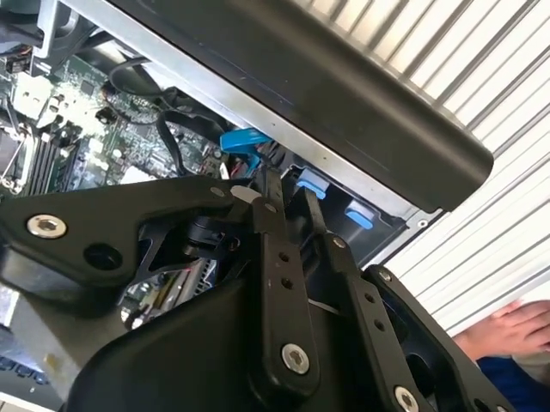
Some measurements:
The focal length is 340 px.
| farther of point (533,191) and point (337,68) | Point (533,191). |
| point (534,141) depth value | 302 millimeters. |
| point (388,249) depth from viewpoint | 186 millimeters. |
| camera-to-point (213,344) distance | 68 millimeters. |
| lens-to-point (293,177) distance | 184 millimeters. |
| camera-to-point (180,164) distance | 323 millimeters. |
